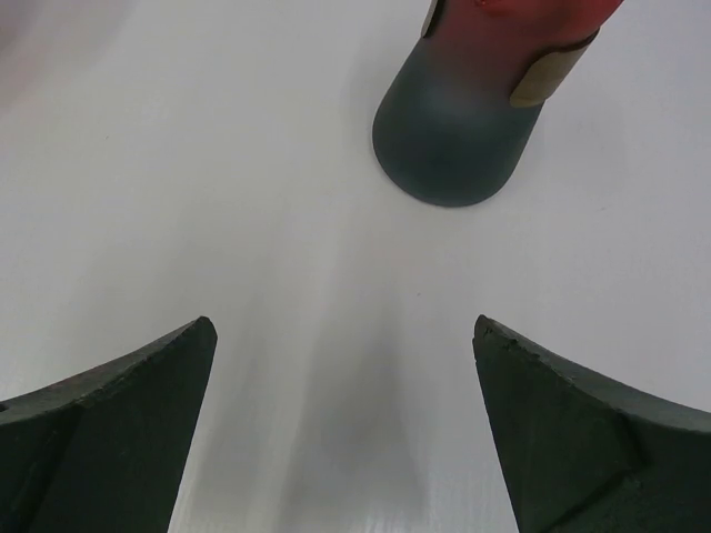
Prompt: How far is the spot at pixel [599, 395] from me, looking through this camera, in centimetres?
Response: 8.5 cm

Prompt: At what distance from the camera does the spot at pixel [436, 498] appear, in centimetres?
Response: 19.7 cm

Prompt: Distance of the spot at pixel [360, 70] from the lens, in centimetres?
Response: 29.3 cm

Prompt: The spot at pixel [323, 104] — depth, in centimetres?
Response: 27.7 cm

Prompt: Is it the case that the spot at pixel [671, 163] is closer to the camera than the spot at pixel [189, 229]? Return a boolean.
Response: False

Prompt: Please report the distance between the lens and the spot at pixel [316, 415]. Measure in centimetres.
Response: 20.3 cm

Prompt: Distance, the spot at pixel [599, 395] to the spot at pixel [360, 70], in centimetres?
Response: 26.6 cm

